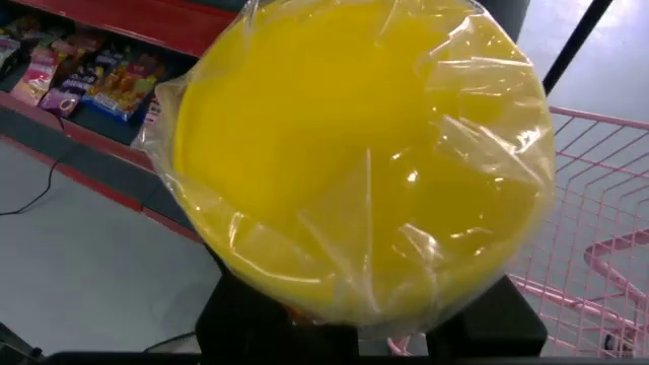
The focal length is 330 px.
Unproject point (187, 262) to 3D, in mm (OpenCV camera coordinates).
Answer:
(-456, 261, 1120)

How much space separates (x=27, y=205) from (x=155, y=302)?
720mm

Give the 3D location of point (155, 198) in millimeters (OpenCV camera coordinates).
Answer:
(-570, 47, 1136)

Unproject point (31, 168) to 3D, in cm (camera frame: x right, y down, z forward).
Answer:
(-119.8, -6.5, 137.0)

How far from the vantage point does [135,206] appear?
1.148 metres

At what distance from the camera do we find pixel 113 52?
889mm

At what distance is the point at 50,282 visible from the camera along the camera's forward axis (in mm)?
1166

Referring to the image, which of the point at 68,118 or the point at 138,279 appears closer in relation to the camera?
the point at 68,118

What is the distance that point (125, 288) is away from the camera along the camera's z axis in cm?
111.7

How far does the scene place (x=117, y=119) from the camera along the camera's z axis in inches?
30.16

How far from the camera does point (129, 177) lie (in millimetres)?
1185

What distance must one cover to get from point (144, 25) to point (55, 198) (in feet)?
4.485

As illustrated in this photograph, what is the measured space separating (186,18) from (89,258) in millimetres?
1228

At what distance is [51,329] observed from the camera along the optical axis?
109.3 centimetres

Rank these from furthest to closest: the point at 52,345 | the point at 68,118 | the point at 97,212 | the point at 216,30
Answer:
the point at 97,212, the point at 52,345, the point at 68,118, the point at 216,30

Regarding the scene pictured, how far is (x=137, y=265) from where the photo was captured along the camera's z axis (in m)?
1.144

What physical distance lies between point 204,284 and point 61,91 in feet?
2.193

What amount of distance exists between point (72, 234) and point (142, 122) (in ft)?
2.519

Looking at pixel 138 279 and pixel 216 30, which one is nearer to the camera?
pixel 216 30

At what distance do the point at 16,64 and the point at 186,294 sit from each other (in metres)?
0.819

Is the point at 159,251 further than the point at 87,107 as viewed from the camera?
Yes

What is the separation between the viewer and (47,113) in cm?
82.4

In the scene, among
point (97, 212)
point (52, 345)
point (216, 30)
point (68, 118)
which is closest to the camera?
point (216, 30)
